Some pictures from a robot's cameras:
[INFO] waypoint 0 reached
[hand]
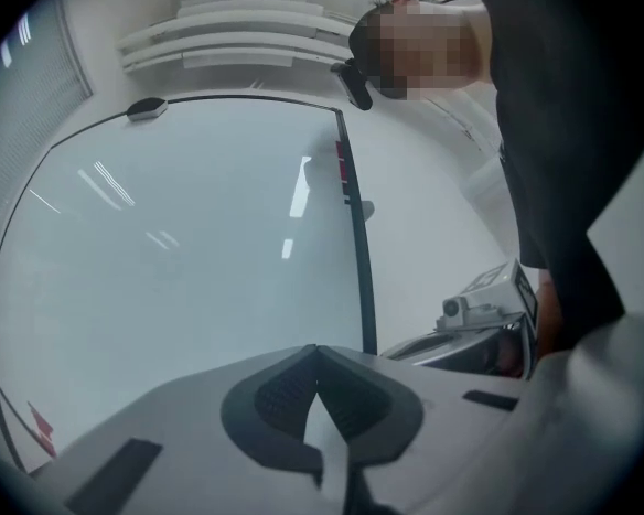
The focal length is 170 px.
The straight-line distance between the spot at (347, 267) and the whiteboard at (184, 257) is 21cm.
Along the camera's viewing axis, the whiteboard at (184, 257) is 17cm out.
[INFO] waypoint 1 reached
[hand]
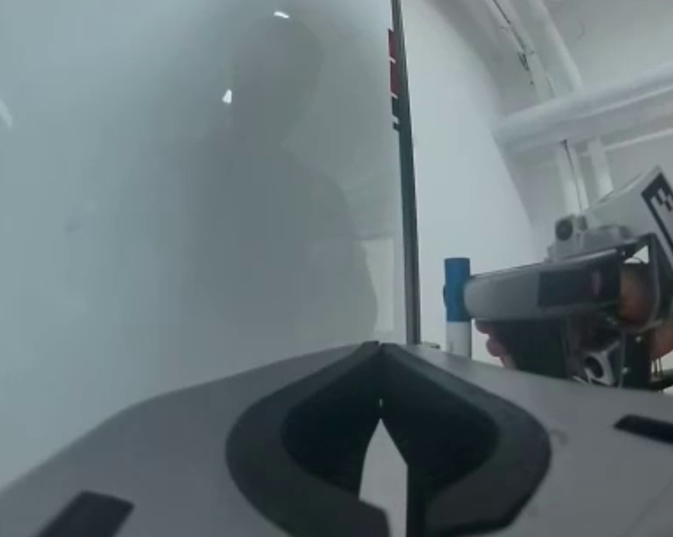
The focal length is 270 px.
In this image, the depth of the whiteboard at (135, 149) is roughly 13cm.
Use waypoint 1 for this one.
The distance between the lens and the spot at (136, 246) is 14cm.
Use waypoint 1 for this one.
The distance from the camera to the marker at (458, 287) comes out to 15cm.
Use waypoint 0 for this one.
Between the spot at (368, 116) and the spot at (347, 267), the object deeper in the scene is the spot at (368, 116).
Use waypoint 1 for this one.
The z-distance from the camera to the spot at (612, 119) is 72cm.
